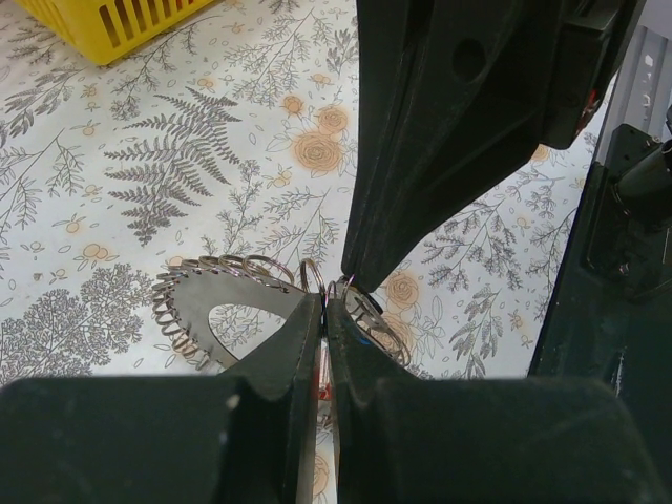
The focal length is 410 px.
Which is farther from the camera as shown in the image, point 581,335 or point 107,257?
point 581,335

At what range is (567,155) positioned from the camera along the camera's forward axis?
41.6 cm

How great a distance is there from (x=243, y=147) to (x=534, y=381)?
0.35 meters

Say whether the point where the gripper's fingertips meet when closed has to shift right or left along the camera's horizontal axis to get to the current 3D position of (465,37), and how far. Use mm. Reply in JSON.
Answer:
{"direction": "right", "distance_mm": 33}

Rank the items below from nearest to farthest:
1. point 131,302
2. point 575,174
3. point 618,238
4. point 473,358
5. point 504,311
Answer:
point 131,302 → point 473,358 → point 504,311 → point 618,238 → point 575,174

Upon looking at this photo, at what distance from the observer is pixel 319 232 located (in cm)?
33.1

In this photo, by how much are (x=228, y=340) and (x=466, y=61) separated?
0.24 metres

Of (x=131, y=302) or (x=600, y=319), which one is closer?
(x=131, y=302)

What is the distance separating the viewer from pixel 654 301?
1.180 ft

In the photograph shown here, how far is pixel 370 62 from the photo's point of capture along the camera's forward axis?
0.375 feet

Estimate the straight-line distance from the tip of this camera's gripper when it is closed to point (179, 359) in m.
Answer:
0.17

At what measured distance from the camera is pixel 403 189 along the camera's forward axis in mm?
121

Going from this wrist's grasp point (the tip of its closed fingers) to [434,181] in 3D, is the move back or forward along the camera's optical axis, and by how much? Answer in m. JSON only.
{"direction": "back", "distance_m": 0.023}

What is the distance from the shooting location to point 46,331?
267mm

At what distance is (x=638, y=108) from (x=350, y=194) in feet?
1.25

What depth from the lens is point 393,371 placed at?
0.08 m

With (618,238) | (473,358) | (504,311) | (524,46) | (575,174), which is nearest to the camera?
(524,46)

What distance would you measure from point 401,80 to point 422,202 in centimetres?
3.9

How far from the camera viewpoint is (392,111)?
0.379ft

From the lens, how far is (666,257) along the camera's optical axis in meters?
0.38

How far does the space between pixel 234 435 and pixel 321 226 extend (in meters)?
0.30

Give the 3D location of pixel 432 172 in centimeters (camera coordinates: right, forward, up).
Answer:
(3.2, 12.5, 2.5)

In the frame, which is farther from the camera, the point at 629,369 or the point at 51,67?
the point at 51,67

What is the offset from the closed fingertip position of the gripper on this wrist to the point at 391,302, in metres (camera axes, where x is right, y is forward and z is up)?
(0.050, 0.168, -0.018)

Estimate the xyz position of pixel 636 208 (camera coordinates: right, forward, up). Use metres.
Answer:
(0.289, 0.381, 0.044)

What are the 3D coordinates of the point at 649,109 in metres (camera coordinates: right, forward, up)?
(0.373, 0.472, 0.169)
